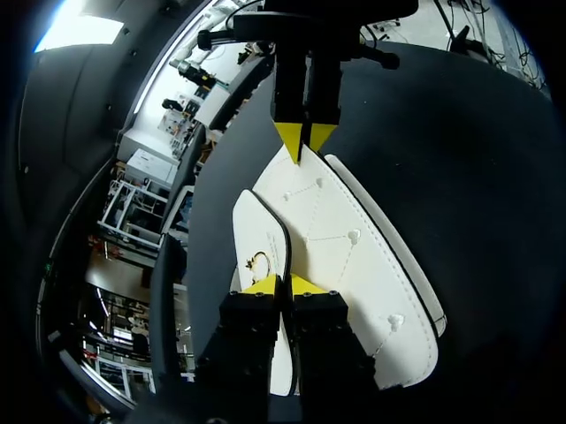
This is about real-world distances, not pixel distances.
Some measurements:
need distance the spot at [233, 272] to the spot at [355, 163] Answer: 23.1 cm
what is distance of the spot at [321, 281] to the camera Answer: 10.9 cm
Quick one: depth of the spot at [175, 215]? Answer: 151.7 cm
Which is the far one, the spot at [233, 272] or the spot at [177, 143]? Answer: the spot at [177, 143]
Which is more close to camera, the spot at [150, 78] or the spot at [415, 250]? Answer: the spot at [415, 250]
what depth is the spot at [355, 163] at Answer: 17.6 cm
